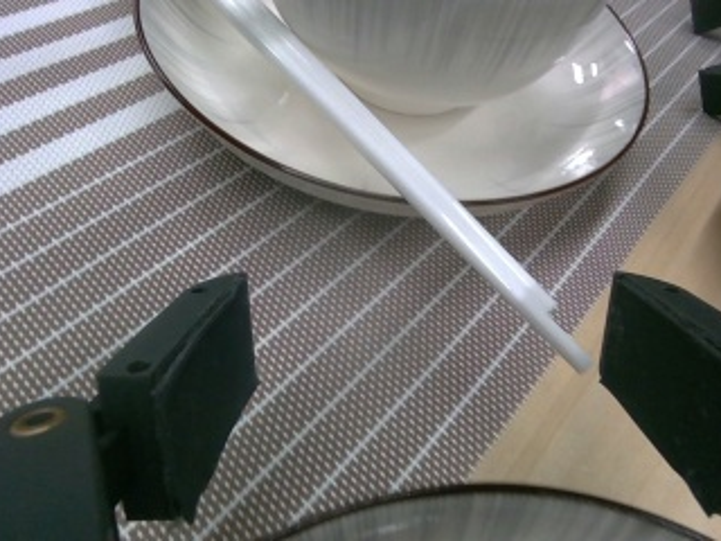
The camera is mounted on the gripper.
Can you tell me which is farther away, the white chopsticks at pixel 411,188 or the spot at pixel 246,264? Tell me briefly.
the spot at pixel 246,264
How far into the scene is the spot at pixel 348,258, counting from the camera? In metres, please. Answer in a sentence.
I'd say 0.154 meters.
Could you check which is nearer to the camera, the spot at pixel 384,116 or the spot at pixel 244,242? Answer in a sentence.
The nearer one is the spot at pixel 244,242.
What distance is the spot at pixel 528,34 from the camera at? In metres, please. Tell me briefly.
Depth: 0.122 meters.
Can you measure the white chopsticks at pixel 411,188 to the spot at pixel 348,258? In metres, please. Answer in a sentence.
I'd say 0.042 meters.
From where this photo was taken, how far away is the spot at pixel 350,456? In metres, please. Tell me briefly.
Maybe 0.123 meters.
